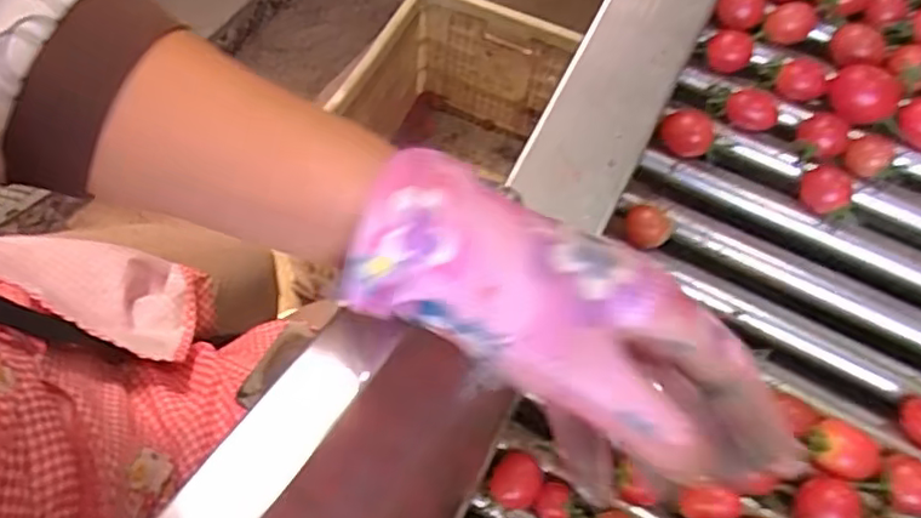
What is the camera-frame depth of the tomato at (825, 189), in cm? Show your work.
Edges: (797, 189), (853, 189)
Actual size parallel to the image plane ≈ 3.2 cm
Apparent size = 853 − 797 = 56 px
Focal length ≈ 700 px
Distance from the camera = focal length × actual size / apparent size = 700 × 3.2 / 56 = 40.0 cm
